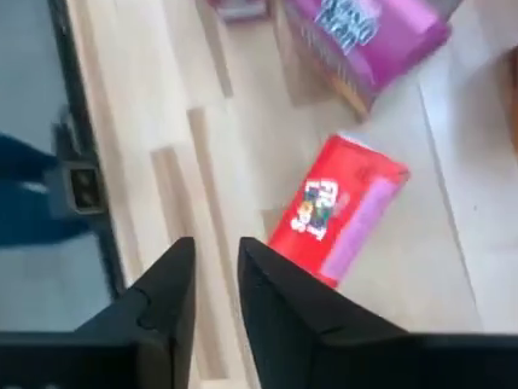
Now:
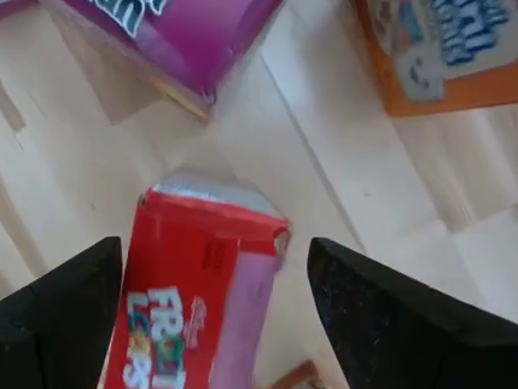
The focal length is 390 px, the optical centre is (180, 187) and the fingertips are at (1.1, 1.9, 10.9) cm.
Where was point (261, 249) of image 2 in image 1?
[389, 178]
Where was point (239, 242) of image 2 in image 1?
[378, 170]
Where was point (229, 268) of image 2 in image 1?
[368, 182]
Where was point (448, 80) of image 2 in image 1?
out of view
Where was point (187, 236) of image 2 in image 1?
[350, 159]
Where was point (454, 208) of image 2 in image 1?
out of view
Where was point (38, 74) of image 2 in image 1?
[252, 65]
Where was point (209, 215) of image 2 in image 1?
[365, 153]
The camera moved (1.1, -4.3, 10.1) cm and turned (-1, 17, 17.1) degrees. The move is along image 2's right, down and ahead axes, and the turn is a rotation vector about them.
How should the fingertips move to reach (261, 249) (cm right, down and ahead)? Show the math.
In image 1: (389, 178)
Lens distortion: small
Without the rotation = (389, 178) rotated by (1, -17, -17.1) degrees = (248, 134)
Shift in y = 134 − 249 = -115 px
Pixels from centre = 134 − 187 = -53 px
Depth = (focal length × move down − pixels from centre × move ahead) ÷ shift = (390 × (-4.3) − (-53) × 10.1) ÷ (-115) = (-1677 − (-535.3)) ÷ (-115) = -1141.7 ÷ (-115) = 9.9 cm
Right of the camera = (x − centre x) × depth ÷ focal length = (261 − 180) × 9.9 ÷ 390 = 2.1 cm
Down from the camera = (y − centre y) × depth ÷ focal length = (249 − 187) × 9.9 ÷ 390 = 1.6 cm
From the fingertips = (right, down, depth) − fingertips = (2.1, 1.6, 9.9) − (1.1, 1.9, 10.9) = (1.0, -0.3, -1.0) cm
If I closed now, would that point be between the fingertips? yes
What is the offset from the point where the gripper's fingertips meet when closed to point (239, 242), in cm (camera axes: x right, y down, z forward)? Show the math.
In image 1: (378, 170)
Lens distortion: small
Without the rotation = (378, 170) rotated by (1, -17, -17.1) degrees = (237, 129)
Shift in y = 129 − 242 = -113 px
Pixels from centre = 129 − 187 = -58 px
Depth = (focal length × move down − pixels from centre × move ahead) ÷ shift = (390 × (-4.3) − (-58) × 10.1) ÷ (-113) = (-1677 − (-585.8)) ÷ (-113) = -1091.2 ÷ (-113) = 9.7 cm
Right of the camera = (x − centre x) × depth ÷ focal length = (239 − 180) × 9.7 ÷ 390 = 1.5 cm
Down from the camera = (y − centre y) × depth ÷ focal length = (242 − 187) × 9.7 ÷ 390 = 1.4 cm
From the fingertips = (right, down, depth) − fingertips = (1.5, 1.4, 9.7) − (1.1, 1.9, 10.9) = (0.4, -0.5, -1.2) cm
If I closed now, would that point be between the fingertips? yes
